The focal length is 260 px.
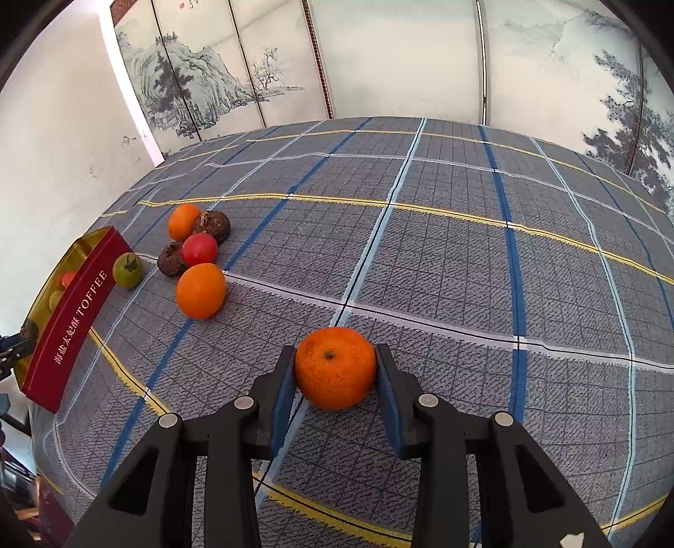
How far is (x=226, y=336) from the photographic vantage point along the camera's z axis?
152 millimetres

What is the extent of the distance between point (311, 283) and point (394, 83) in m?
0.740

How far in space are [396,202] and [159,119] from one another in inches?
70.34

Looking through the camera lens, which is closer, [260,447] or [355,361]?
[260,447]

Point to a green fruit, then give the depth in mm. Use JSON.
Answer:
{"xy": [127, 270], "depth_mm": 193}

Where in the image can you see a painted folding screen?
(379, 63)

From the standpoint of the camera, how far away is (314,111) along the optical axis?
77.1 centimetres

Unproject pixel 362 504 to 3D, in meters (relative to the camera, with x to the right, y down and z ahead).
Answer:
(0.011, 0.093, 0.082)

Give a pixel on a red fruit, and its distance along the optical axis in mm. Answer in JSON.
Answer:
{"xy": [200, 249], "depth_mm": 186}

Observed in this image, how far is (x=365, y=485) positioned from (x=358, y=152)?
336 millimetres

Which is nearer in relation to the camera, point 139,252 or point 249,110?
point 139,252

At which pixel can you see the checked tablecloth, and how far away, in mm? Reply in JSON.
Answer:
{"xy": [442, 253], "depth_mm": 167}

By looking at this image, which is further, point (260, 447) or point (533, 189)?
point (533, 189)

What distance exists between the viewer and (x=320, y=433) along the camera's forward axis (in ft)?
0.353

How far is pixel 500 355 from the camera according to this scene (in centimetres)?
11.4

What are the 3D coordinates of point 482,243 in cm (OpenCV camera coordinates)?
(10.6, -3.2, 16.6)

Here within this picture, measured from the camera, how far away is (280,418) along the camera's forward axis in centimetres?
7.5

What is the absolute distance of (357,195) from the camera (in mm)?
230

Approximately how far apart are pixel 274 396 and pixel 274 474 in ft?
0.181

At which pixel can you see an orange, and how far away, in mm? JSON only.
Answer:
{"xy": [335, 368], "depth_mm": 97}

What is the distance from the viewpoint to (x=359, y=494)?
0.281 ft

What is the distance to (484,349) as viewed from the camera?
0.118 m
